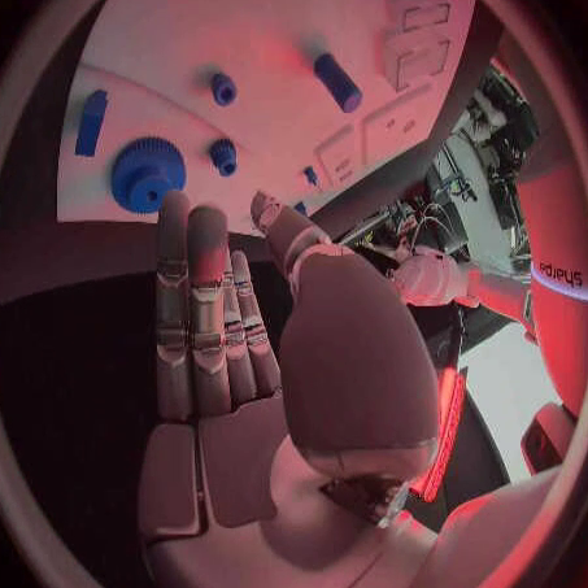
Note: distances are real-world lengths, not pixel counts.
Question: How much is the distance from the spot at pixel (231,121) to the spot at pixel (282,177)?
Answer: 0.114 meters.

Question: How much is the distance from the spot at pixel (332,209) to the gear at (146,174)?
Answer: 0.394 meters.

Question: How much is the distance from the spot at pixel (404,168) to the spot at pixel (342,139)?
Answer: 0.288 meters.

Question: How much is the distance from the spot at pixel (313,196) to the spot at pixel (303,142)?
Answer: 0.140 meters.

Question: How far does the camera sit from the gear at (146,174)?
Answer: 0.085 meters.

